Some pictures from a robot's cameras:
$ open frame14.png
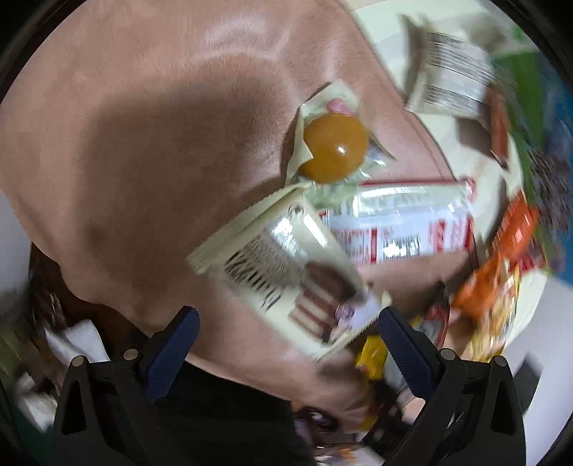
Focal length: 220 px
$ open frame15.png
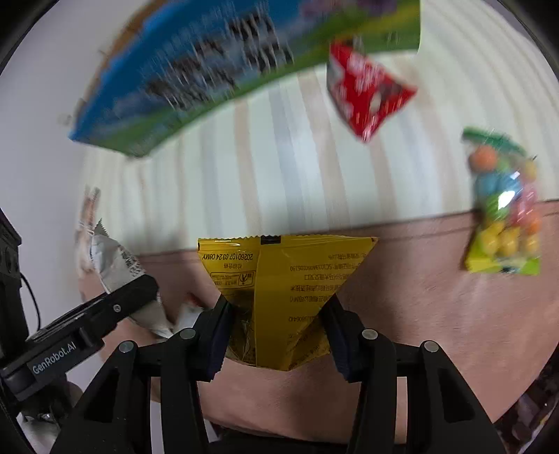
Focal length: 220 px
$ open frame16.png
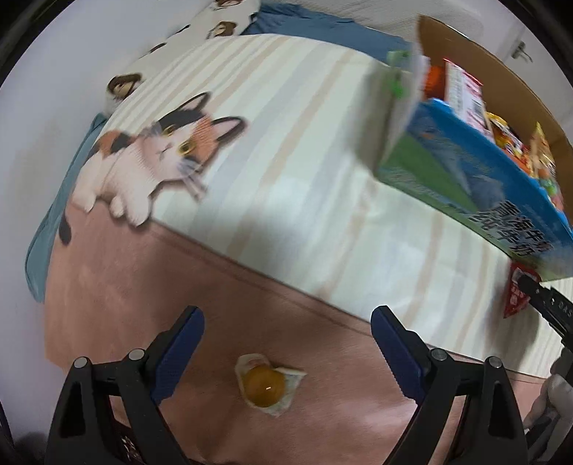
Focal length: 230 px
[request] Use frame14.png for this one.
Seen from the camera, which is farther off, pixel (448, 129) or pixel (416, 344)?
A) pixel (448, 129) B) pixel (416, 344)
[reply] A
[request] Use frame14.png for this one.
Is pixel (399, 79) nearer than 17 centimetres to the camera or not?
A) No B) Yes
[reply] B
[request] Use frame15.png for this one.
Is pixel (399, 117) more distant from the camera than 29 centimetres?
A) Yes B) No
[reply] B
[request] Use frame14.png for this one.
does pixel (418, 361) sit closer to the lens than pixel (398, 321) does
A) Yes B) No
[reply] A
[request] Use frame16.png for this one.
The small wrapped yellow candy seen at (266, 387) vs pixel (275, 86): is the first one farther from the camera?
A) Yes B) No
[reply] B
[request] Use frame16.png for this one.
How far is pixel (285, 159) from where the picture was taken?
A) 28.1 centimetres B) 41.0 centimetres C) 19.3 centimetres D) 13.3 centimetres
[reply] C
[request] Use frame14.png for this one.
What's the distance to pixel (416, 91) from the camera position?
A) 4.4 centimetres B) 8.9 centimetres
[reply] B
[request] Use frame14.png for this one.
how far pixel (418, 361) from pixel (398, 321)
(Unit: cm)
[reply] 2.6 centimetres.
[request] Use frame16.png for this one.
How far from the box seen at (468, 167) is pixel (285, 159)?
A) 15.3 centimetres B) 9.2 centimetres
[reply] A
